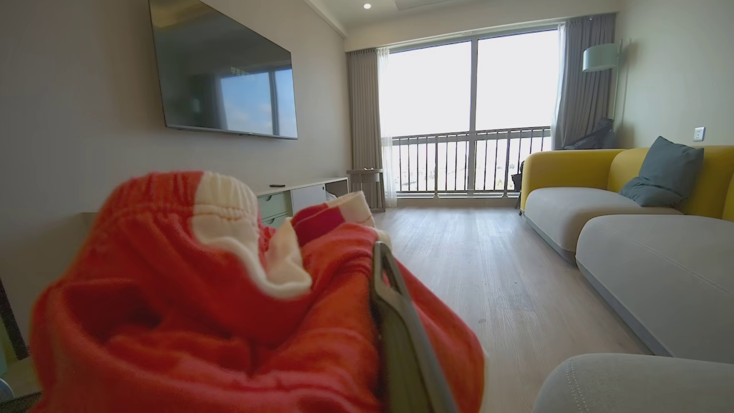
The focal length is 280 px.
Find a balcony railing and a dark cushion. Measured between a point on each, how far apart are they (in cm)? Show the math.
Balcony railing: pixel (462, 164), depth ≈ 364.5 cm
Dark cushion: pixel (661, 188), depth ≈ 142.0 cm
Offset across the image ≈ 53.5 cm
Depth offset = 364.5 − 142.0 = 222.5 cm
Straight-line distance = √(offset across the image² + depth offset²) = √(53.5² + 222.5²) = 228.8 cm
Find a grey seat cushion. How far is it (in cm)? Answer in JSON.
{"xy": [600, 383], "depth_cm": 38.2}
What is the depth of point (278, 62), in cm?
231.5
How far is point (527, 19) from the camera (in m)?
3.03
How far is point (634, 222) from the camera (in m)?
1.16
